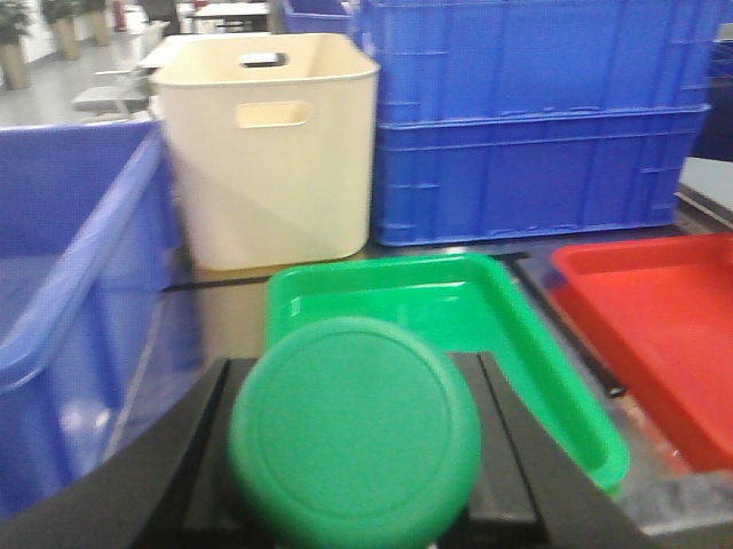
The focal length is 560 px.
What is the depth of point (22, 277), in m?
0.677
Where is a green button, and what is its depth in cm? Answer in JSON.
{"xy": [356, 439], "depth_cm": 7.8}
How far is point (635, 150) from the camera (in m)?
0.710
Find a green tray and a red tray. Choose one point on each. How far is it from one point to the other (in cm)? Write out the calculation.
Green tray: at (458, 300), depth ≈ 62.0 cm
Red tray: at (653, 315), depth ≈ 58.5 cm
Offset in the image plane ≈ 19.4 cm
Depth offset = 62.0 - 58.5 = 3.5 cm
Distance = sqrt(offset in the image plane^2 + depth offset^2) = sqrt(19.4^2 + 3.5^2) = 19.7 cm
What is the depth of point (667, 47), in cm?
65.4
